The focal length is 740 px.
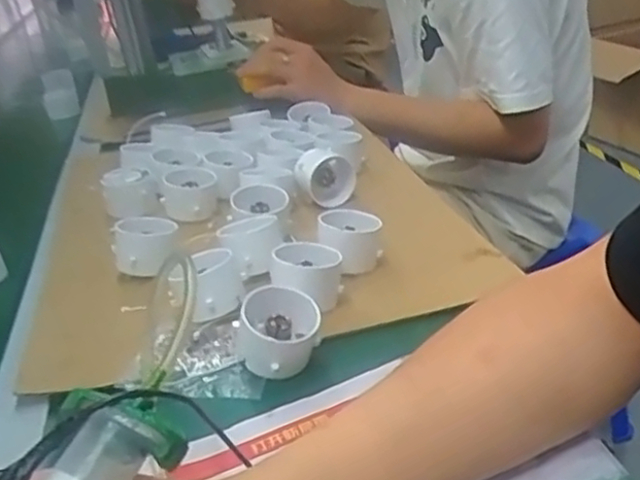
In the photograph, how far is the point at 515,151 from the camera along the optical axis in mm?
1010

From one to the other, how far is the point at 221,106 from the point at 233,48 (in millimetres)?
104

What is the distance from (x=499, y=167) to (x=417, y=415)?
76.2cm

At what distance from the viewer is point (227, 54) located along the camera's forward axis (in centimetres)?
114.5

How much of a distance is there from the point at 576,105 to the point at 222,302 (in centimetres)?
76.0

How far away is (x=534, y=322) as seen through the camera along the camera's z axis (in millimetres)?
375

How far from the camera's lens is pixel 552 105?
96.3 cm

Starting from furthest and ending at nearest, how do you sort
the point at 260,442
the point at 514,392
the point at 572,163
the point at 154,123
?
the point at 572,163
the point at 154,123
the point at 260,442
the point at 514,392

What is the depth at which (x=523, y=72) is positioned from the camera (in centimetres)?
90.4

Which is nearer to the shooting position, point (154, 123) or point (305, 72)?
point (154, 123)

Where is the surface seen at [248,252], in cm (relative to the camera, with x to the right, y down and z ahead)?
(-5.5, 1.0, 57.2)

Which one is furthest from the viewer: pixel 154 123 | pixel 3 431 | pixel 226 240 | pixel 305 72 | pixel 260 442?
pixel 305 72

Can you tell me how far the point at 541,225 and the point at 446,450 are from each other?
0.836 metres

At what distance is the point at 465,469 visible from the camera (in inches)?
13.75

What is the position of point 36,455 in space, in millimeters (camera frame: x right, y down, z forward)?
(-100, 76, 264)

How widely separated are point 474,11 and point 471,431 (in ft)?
2.289

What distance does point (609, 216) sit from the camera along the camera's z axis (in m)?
2.286

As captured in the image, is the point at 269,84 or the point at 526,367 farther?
the point at 269,84

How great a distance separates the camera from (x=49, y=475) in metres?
0.263

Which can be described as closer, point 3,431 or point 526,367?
point 526,367

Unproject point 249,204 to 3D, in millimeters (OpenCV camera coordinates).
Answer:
(-61, -31, 642)

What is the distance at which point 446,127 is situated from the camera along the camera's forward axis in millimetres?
1031

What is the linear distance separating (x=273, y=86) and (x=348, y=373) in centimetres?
64.2
